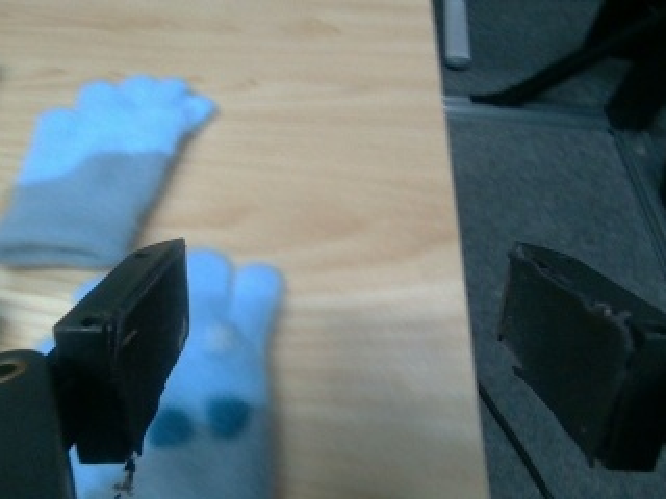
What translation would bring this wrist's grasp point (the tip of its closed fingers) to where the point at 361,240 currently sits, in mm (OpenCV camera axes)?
(11, -12, 81)

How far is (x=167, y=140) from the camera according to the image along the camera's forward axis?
207mm

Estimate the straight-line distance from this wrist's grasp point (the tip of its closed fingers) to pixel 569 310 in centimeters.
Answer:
5.1

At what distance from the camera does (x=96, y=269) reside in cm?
17.4

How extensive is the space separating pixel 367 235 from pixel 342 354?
55 mm

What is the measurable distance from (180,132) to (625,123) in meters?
1.28

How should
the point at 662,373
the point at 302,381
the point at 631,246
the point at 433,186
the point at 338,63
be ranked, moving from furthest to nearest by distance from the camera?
1. the point at 631,246
2. the point at 338,63
3. the point at 433,186
4. the point at 302,381
5. the point at 662,373

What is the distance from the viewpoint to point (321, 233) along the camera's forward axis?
0.637 feet

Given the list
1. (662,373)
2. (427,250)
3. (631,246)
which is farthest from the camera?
(631,246)

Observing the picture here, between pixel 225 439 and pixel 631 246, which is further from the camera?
pixel 631 246

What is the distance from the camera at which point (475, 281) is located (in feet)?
3.02

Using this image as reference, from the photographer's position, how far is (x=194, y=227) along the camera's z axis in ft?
0.63

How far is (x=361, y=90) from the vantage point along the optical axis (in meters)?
0.26

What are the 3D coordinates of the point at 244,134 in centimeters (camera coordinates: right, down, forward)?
(-4.6, -6.0, 23.0)

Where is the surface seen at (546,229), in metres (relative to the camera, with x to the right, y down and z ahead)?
(0.456, -0.043, 1.007)

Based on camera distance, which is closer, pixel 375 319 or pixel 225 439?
pixel 225 439

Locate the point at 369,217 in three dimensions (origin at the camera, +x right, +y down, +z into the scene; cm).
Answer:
(1.6, -1.4, 20.2)

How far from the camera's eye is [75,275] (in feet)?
0.57

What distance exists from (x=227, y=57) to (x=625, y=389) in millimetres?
267

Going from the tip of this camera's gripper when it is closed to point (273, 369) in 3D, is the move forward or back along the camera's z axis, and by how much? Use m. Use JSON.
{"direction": "forward", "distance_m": 0.045}

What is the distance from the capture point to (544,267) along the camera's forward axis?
91mm

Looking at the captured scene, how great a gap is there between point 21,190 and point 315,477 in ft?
0.55

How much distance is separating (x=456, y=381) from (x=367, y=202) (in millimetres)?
86

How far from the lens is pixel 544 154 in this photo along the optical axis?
3.749 feet

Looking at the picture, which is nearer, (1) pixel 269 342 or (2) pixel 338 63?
(1) pixel 269 342

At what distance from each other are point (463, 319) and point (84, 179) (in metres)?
0.17

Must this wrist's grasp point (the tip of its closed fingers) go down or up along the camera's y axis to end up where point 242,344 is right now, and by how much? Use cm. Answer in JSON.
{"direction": "down", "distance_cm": 2.4}
